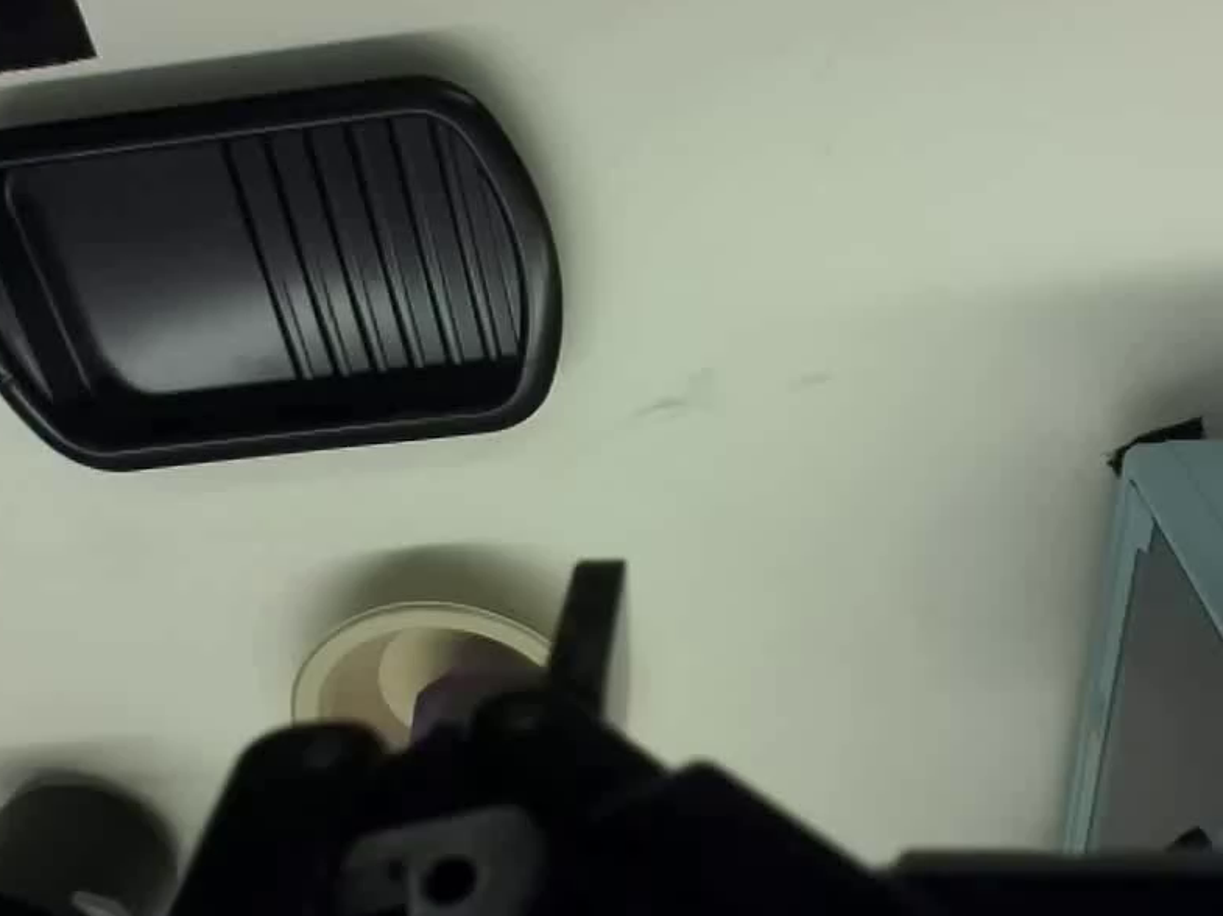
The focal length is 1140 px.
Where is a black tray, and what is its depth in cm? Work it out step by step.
Position in the image: (246, 273)
Edges: (225, 102), (269, 453)
Size in the image = √((269 − 225)² + (453 − 102)²) = 354 px
Actual size ≈ 15.2 cm
Depth = focal length × actual size / size in the image = 1140 × 15.2 / 354 = 48.9 cm
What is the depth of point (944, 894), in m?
0.092
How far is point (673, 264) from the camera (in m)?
0.495
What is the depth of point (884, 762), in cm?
63.8
